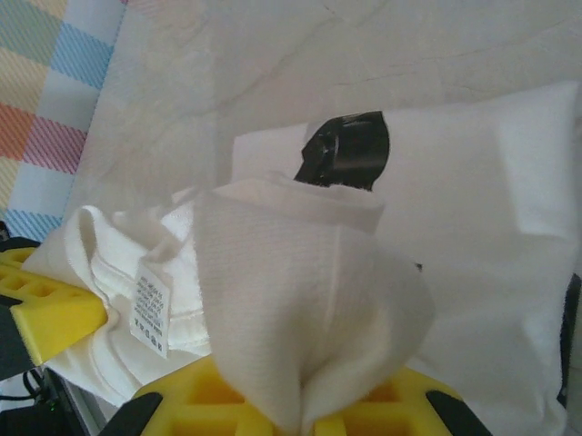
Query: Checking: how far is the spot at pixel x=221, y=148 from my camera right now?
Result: It's 341 millimetres away.
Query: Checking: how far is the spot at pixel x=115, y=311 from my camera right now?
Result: It's 177 millimetres away.
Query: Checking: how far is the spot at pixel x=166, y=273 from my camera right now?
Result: It's 124 millimetres away.
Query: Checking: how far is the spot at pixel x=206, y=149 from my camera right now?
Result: It's 359 millimetres away.
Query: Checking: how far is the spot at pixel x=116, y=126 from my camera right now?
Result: It's 546 millimetres away.
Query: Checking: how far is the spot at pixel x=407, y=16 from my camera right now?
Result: It's 228 millimetres away.
